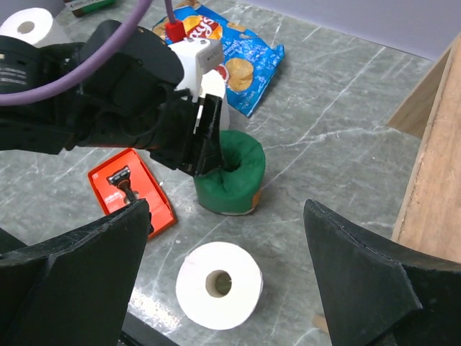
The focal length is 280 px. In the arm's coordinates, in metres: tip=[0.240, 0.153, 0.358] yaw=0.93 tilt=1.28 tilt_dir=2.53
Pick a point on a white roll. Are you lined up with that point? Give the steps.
White roll: pixel (215, 308)
Where the gripper would land if it went straight down: (248, 258)
Gap right in the picture ≈ -0.044 m
Gap up in the picture ≈ -0.061 m
Picture right, in the arm's axes = (cos(yaw), sin(yaw)) = (cos(0.93), sin(0.93)) = (0.598, 0.802)
Picture up, in the arm's axes = (-sin(yaw), cos(yaw)) = (-0.802, 0.598)
Move = gap right × picture right + gap up × picture up = -0.044 × (0.598, 0.802) + (-0.061) × (-0.802, 0.598) = (0.023, -0.072) m
Goal = tip + move = (0.240, 0.153) + (0.023, -0.072) = (0.263, 0.081) m
Distance to move = √(0.023² + (-0.072)²) = 0.076 m
Lined up (within 0.02 m)? 0.076 ≥ 0.02, so no
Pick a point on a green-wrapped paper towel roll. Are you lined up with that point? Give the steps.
Green-wrapped paper towel roll: pixel (229, 191)
Where the gripper would land if it went straight down: (248, 258)
Gap right in the picture ≈ -0.026 m
Gap up in the picture ≈ 0.088 m
Picture right, in the arm's axes = (cos(yaw), sin(yaw)) = (cos(0.93), sin(0.93)) = (0.598, 0.802)
Picture up, in the arm's axes = (-sin(yaw), cos(yaw)) = (-0.802, 0.598)
Move = gap right × picture right + gap up × picture up = -0.026 × (0.598, 0.802) + 0.088 × (-0.802, 0.598) = (-0.086, 0.032) m
Goal = tip + move = (0.240, 0.153) + (-0.086, 0.032) = (0.154, 0.185) m
Distance to move = √((-0.086)² + 0.032²) = 0.092 m
Lined up (within 0.02 m)? 0.092 ≥ 0.02, so no
